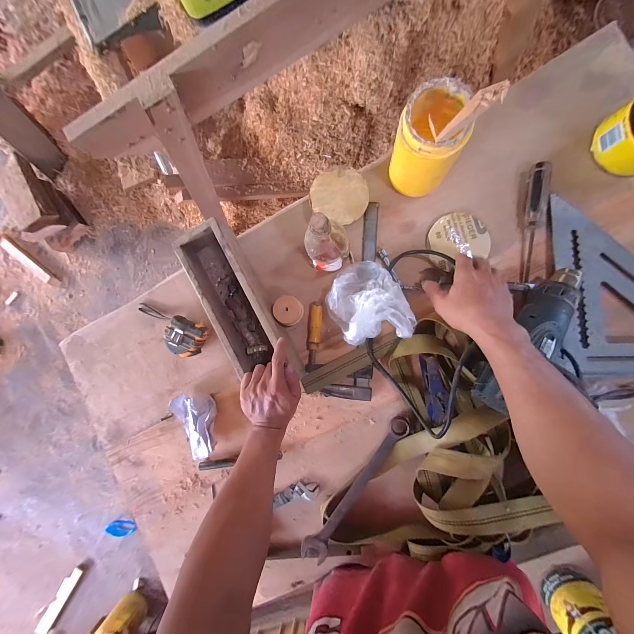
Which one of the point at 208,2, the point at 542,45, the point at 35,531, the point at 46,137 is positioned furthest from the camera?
the point at 35,531

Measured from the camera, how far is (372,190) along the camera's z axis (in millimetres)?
494

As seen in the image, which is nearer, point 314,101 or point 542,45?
point 314,101

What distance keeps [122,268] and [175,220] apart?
386 millimetres

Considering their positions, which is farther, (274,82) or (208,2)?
(274,82)

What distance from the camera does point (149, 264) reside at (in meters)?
1.426

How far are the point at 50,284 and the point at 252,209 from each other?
4.114 ft

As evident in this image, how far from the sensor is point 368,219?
0.494 meters

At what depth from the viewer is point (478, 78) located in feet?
3.267

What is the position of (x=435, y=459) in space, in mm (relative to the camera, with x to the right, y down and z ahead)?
(185, 222, 421)

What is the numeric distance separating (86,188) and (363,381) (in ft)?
5.895

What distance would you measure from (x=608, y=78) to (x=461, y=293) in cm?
47.6

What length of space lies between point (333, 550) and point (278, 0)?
41.06 inches

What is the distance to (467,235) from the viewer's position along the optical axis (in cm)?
46.8

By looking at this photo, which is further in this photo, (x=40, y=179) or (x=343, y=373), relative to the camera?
(x=40, y=179)

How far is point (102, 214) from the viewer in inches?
57.42

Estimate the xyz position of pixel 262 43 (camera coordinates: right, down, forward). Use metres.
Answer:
(-0.118, -0.590, 0.581)

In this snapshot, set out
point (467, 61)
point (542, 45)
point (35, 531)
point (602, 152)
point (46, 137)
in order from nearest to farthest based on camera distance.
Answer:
point (602, 152)
point (467, 61)
point (542, 45)
point (46, 137)
point (35, 531)

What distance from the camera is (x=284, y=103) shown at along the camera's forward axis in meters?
1.062

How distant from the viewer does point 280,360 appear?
42.5 cm

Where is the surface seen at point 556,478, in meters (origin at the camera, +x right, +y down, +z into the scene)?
(0.241, 0.162, 0.271)

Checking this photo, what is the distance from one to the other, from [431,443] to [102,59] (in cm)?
107.7

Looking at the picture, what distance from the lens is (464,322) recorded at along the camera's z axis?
14.02 inches
